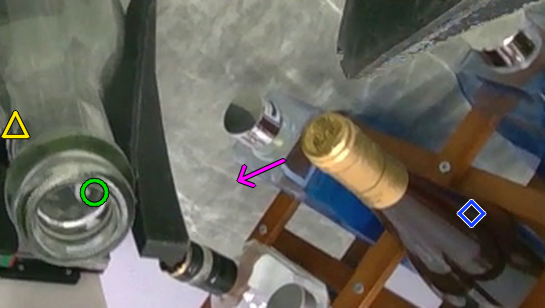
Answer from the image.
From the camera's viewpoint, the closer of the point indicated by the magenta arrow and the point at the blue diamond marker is the point at the blue diamond marker.
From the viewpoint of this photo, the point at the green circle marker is 0.161 m away.
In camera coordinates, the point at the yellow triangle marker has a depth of 0.180 m.
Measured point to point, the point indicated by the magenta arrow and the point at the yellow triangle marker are 0.510 m apart.
